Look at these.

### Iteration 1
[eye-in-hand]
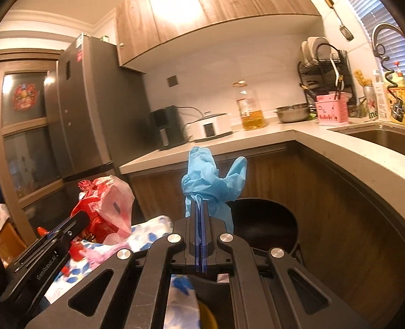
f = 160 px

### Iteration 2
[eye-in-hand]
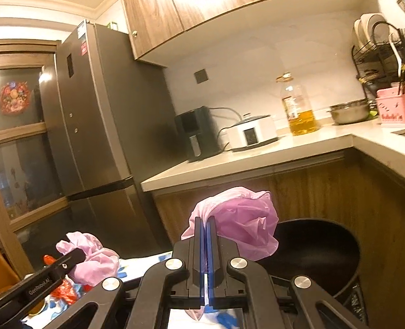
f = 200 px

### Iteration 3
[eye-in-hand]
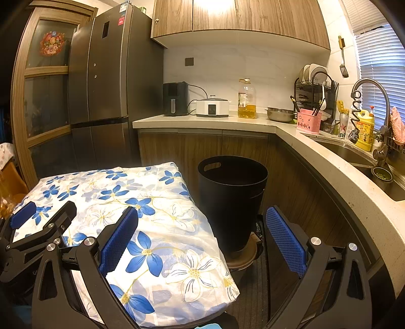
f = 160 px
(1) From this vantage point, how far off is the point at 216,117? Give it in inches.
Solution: 45.8 inches
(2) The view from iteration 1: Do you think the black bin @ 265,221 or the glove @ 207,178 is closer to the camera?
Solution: The glove
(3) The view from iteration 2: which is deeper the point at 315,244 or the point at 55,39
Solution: The point at 55,39
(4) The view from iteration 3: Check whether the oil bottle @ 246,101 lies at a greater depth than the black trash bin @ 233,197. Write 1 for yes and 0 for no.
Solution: 1
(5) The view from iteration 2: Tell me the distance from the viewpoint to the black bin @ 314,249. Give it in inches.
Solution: 13.2 inches
